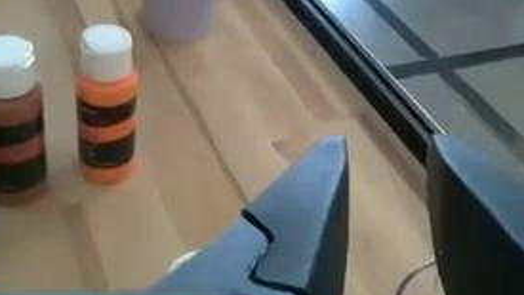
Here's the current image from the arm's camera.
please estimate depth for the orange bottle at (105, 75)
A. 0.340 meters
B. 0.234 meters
A
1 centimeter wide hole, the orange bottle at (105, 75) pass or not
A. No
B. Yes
A
